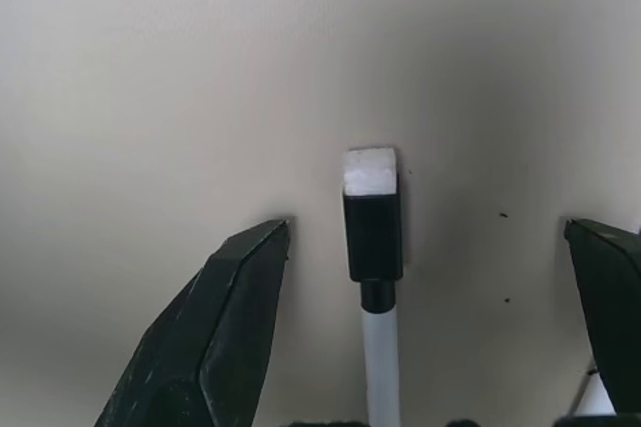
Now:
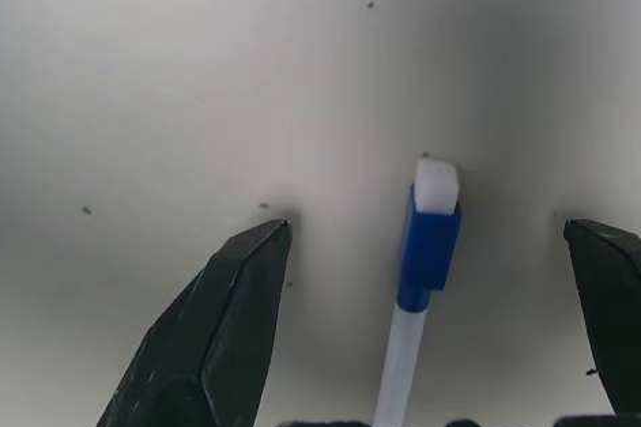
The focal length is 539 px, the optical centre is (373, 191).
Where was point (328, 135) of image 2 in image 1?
[600, 137]
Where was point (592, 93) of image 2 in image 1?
out of view
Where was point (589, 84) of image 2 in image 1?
out of view
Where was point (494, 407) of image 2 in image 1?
out of view
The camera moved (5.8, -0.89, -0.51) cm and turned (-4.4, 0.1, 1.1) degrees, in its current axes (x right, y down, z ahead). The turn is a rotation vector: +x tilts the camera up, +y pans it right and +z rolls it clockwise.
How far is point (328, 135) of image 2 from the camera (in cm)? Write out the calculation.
In image 1: (600, 137)
Lens distortion: small
Without the rotation = (600, 137) rotated by (4.4, -0.1, -1.1) degrees = (600, 90)
Shift in x = 600 - 328 = 272 px
Pixels from centre = 600 - 373 = 227 px
Depth = (focal length × move right - pixels from centre × move ahead) / shift = (539 × 5.8 - 227 × (-0.51)) / 272 = (3126.2 - (-115.77)) / 272 = 3241.97 / 272 = 11.9 cm
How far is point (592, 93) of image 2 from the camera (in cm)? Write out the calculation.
In image 1: out of view, so can't triangulate
Depth by eye ≈ 11.4 cm
